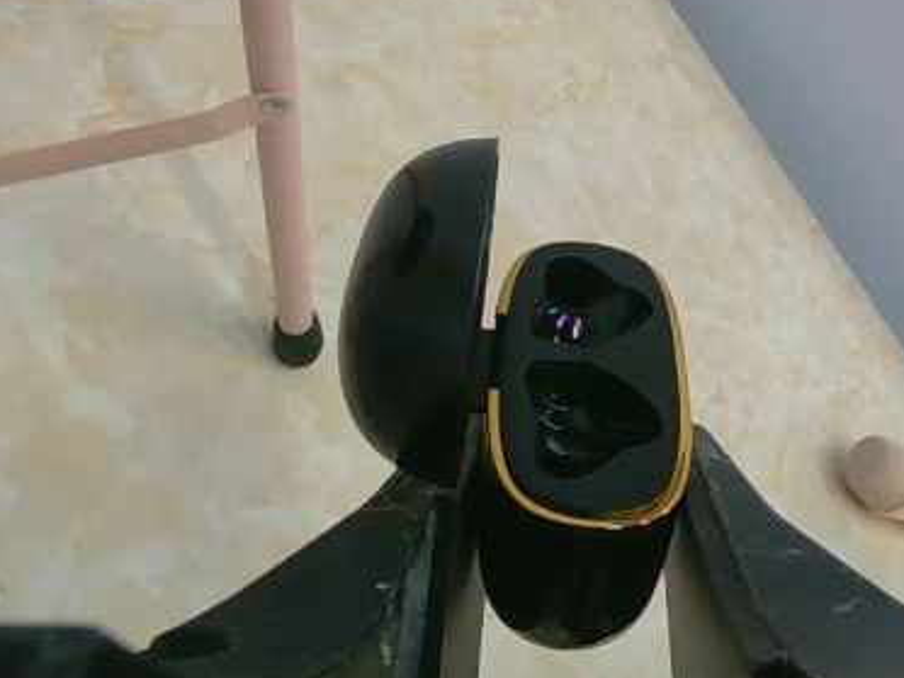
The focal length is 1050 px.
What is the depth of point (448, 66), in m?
0.62
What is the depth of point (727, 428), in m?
0.63
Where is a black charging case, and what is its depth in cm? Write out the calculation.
Location: (528, 411)
Endpoints: (384, 187), (664, 561)
Apparent size = sqrt((664 - 384)^2 + (561 - 187)^2) = 467 px
True size ≈ 5.3 cm
Distance from the camera = focal length * true size / apparent size = 1050 * 5.3 / 467 = 11.9 cm
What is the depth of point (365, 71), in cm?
56.8
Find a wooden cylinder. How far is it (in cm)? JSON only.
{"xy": [885, 472], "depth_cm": 66.4}
